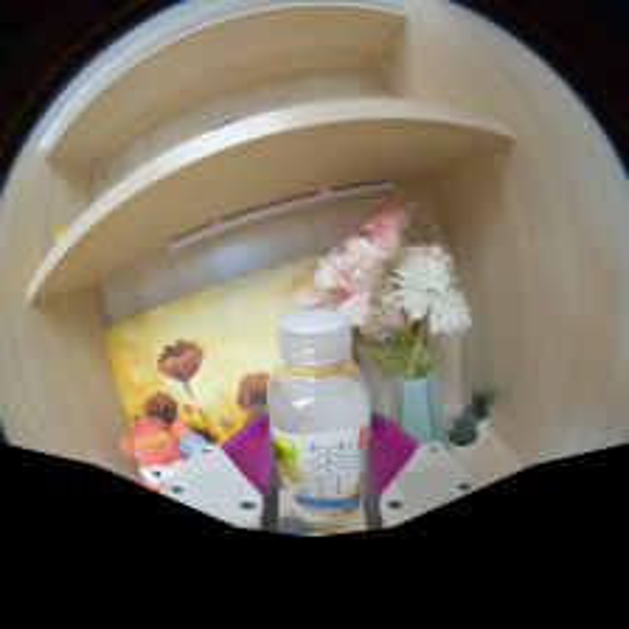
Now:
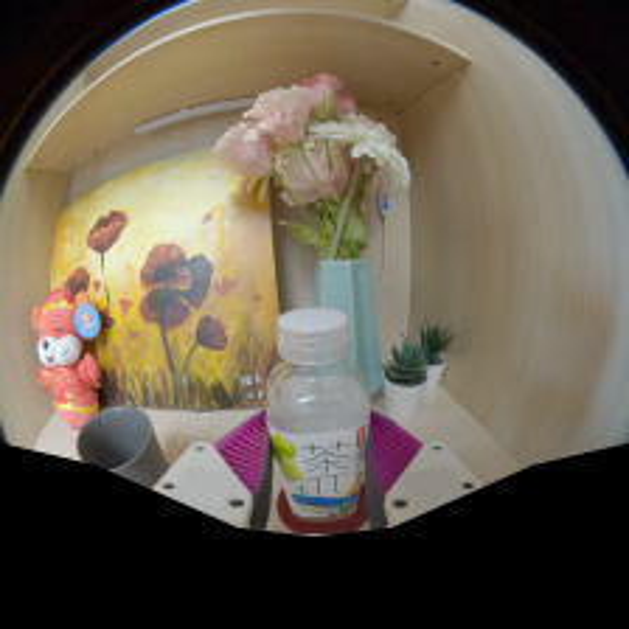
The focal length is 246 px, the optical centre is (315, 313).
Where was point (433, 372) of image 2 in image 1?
[482, 425]
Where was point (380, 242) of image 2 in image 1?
hidden
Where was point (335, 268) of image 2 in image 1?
[413, 386]
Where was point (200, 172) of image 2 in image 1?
[267, 300]
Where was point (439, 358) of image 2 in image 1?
[486, 412]
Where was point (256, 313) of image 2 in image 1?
hidden
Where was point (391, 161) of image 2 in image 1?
[460, 326]
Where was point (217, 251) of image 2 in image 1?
hidden
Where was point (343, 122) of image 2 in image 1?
[408, 260]
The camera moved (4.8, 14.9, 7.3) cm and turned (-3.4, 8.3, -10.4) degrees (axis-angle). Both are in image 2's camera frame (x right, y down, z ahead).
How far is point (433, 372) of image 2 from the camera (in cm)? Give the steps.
Match in image 1: (482, 425)
Lens distortion: too large to triangulate
Depth ≈ 31.1 cm
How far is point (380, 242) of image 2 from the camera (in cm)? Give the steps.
Match in image 1: hidden, so can't triangulate
Depth ≈ 40.7 cm
